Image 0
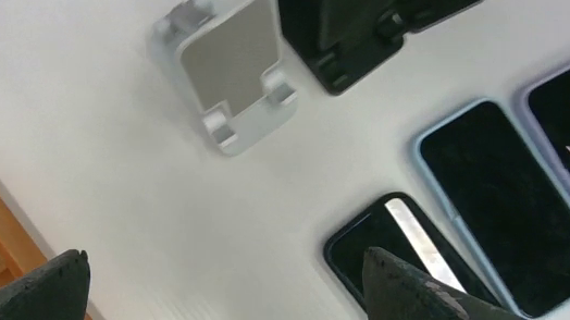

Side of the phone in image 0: right.
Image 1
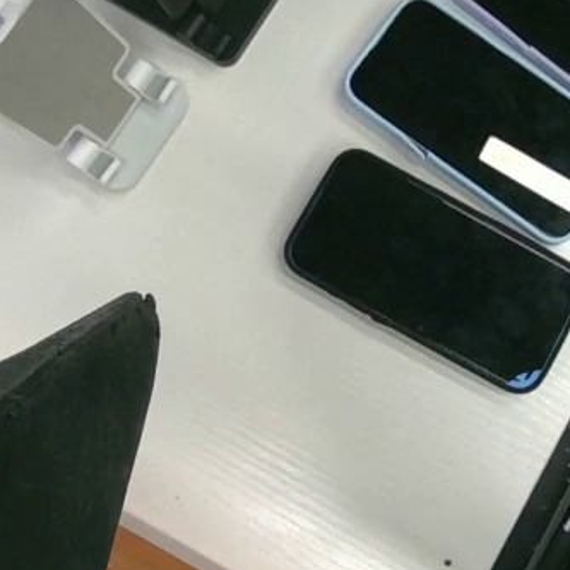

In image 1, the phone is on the right.
